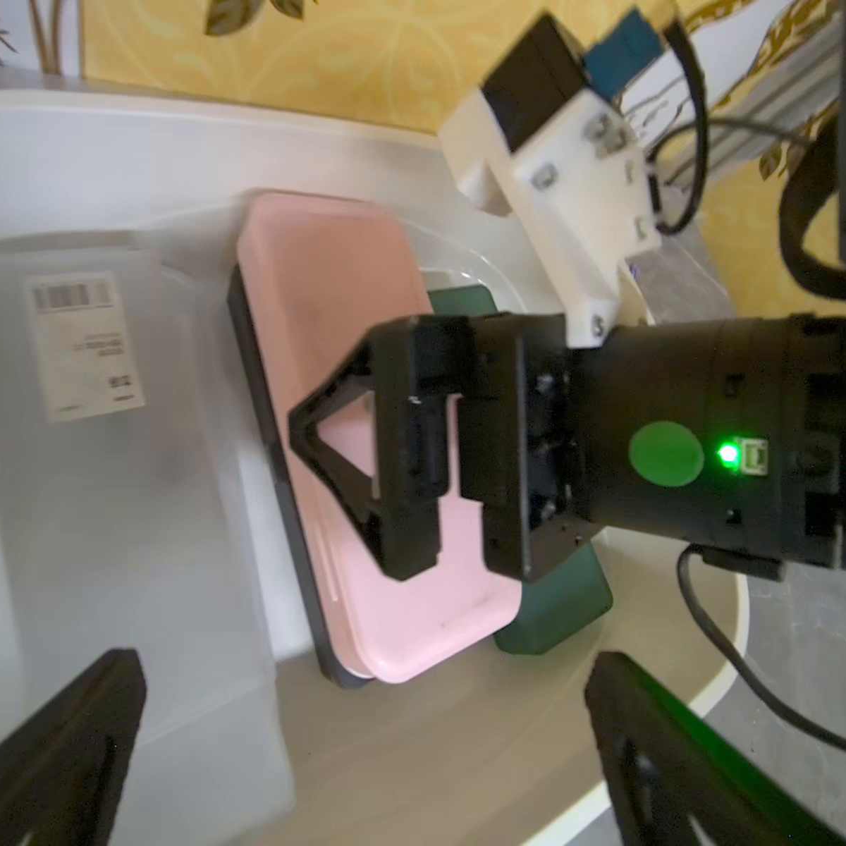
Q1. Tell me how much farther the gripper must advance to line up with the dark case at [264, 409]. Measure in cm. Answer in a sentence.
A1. The remaining forward travel before the fingers are even with the dark case at [264, 409] is 14 centimetres.

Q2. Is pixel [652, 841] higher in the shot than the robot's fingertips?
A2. No.

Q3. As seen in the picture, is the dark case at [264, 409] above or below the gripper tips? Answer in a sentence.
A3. In the picture, the dark case at [264, 409] is above the gripper tips.

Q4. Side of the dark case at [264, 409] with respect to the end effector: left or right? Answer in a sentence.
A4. To center on the dark case at [264, 409], the arm must translate left.

